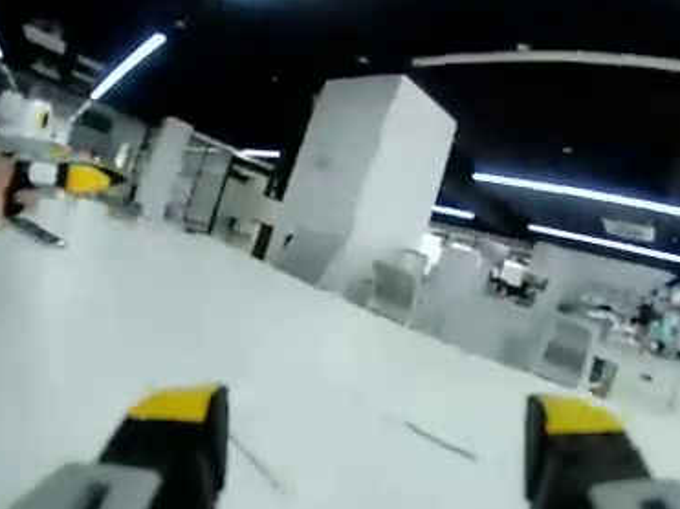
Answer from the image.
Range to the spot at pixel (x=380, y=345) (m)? 0.827
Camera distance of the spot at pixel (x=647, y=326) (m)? 3.974
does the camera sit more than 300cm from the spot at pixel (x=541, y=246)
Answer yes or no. yes
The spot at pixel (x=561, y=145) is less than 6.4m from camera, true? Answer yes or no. yes
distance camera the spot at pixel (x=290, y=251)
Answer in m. 3.133
